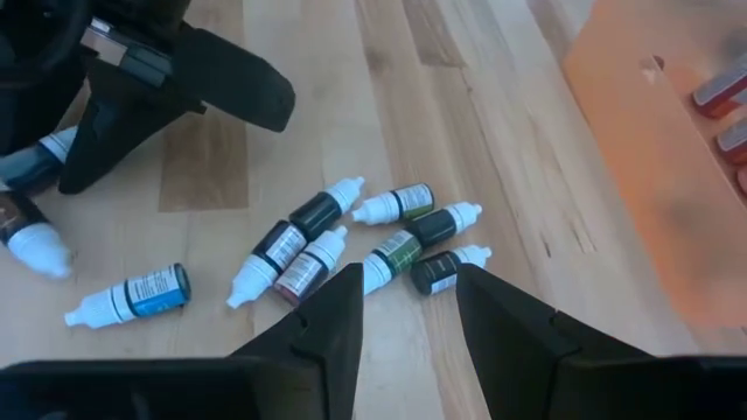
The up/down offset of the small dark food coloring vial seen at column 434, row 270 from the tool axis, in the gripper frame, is 4.3 centimetres down.
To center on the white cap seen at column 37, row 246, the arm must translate left.
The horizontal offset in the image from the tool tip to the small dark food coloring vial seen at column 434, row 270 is 2.1 centimetres to the right.
